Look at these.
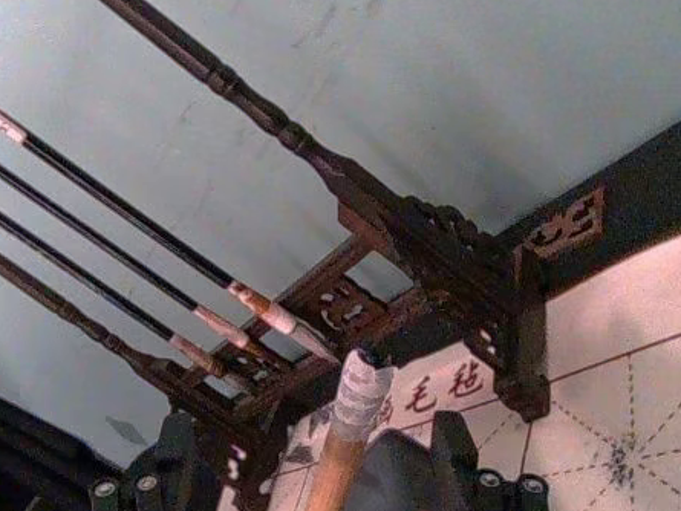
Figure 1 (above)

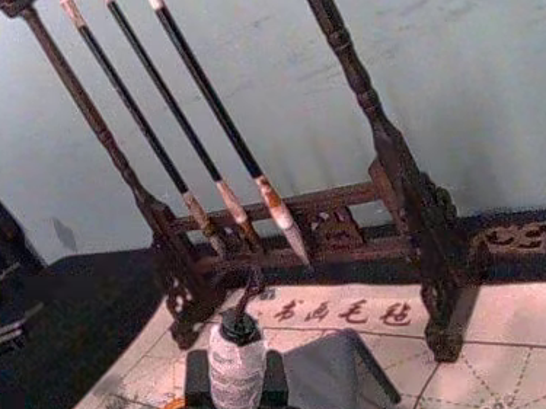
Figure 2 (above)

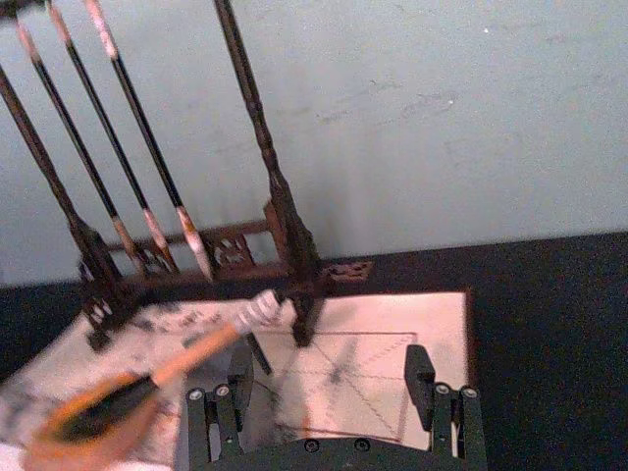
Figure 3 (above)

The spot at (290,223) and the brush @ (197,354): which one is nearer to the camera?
The brush @ (197,354)
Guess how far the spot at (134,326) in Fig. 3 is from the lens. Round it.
18 in
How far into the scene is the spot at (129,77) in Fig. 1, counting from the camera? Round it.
16 in
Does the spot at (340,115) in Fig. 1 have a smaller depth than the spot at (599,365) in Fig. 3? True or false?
False
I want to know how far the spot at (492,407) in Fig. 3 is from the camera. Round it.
10 in
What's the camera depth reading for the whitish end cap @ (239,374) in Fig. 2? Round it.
5 in
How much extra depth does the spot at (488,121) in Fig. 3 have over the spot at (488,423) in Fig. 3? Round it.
5 in
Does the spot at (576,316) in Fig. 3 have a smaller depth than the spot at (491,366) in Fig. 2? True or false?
True
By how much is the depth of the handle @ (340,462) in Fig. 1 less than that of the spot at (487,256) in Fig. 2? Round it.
9 in
